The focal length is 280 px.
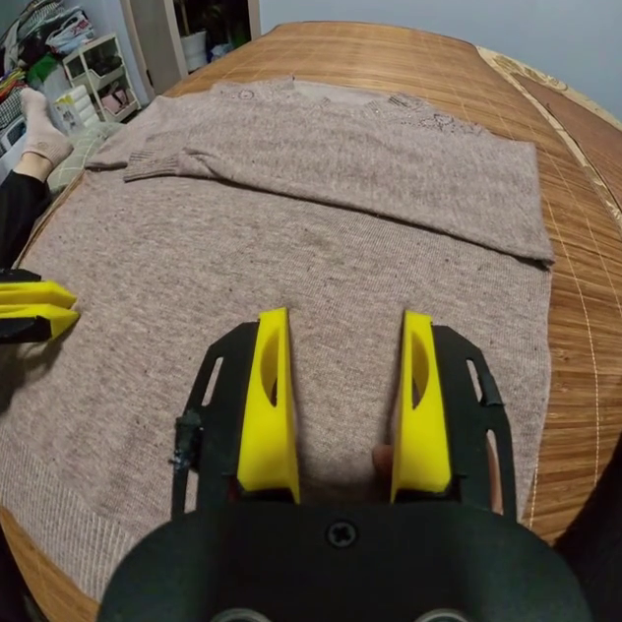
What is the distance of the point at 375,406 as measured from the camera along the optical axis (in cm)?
13.8

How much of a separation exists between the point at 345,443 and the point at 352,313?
0.076 m

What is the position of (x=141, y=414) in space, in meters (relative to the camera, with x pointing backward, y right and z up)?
(-0.142, -0.103, -0.060)

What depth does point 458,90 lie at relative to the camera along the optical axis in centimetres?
35.9

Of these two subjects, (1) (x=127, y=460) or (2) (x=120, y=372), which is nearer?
(1) (x=127, y=460)

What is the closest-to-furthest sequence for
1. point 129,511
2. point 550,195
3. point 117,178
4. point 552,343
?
point 129,511
point 552,343
point 550,195
point 117,178

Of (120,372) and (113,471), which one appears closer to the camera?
(113,471)

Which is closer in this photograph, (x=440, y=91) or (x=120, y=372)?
(x=120, y=372)

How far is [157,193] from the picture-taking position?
0.233m

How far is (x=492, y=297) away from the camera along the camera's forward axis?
164 millimetres

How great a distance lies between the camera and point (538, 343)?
145mm

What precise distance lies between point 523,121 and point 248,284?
1.691ft

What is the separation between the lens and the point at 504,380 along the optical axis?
0.453 ft

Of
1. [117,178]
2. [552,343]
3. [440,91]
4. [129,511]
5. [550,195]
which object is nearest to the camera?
[129,511]

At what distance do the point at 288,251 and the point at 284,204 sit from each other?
50 millimetres

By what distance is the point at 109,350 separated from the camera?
16.2cm

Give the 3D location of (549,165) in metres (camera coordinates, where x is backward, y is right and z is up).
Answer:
(-0.251, 0.312, 0.203)

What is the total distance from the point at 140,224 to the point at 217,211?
0.076 metres

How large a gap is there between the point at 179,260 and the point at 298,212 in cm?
9.7

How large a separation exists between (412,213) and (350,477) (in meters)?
0.190

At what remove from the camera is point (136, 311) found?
6.91 inches

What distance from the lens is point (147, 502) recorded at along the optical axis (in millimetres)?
117

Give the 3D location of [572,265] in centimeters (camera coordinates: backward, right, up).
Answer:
(-17.7, 23.5, 4.6)
